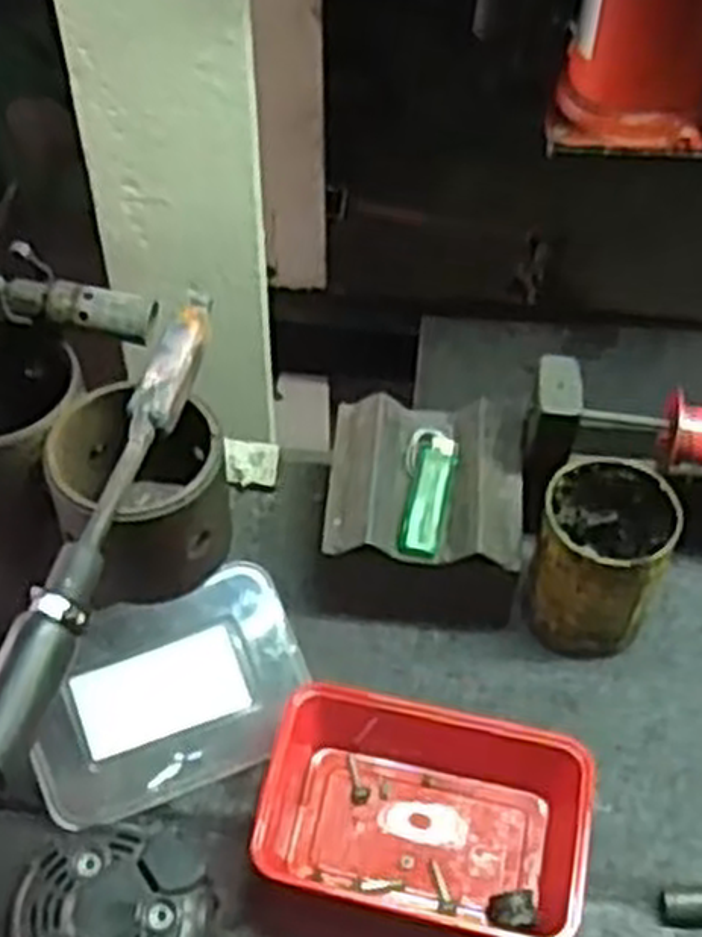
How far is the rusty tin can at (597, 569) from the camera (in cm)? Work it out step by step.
Edge pixels: (602, 456), (602, 657)
Physical size ≈ 12.4 cm
Size in the image = 657 - 456 = 201 px
Focal length ≈ 1150 px
Distance from the camera = focal length × physical size / size in the image = 1150 × 12.4 / 201 = 70.9 cm
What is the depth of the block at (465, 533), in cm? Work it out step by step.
Edge pixels: (389, 394), (389, 621)
Physical size ≈ 14.9 cm
Size in the image = 621 - 394 = 227 px
Distance from the camera = focal length × physical size / size in the image = 1150 × 14.9 / 227 = 75.5 cm
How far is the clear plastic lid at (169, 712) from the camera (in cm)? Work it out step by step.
Edge pixels: (30, 764), (305, 660)
Physical size ≈ 17.9 cm
Size in the image = √((305 - 30)² + (764 - 660)²) = 294 px
Distance from the camera = focal length × physical size / size in the image = 1150 × 17.9 / 294 = 70.0 cm
